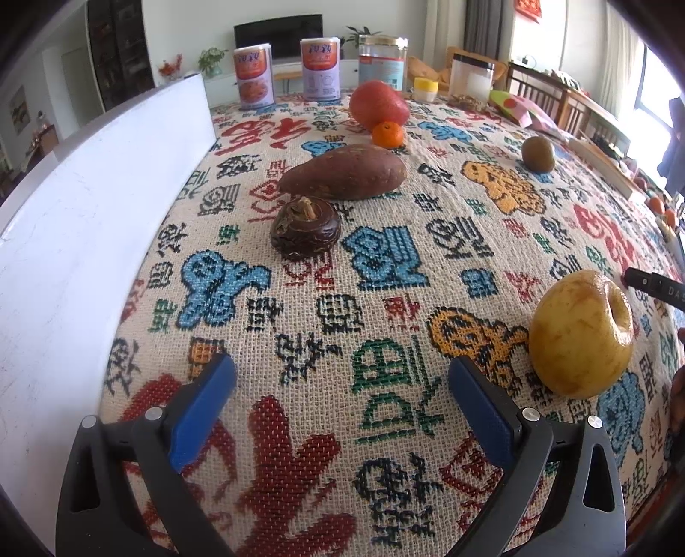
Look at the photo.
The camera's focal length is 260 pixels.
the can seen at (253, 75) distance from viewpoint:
32 cm
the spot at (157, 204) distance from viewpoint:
17 cm
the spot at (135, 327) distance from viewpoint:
12 cm
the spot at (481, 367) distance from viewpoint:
11 cm
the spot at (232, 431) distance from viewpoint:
9 cm
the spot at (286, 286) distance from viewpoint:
14 cm
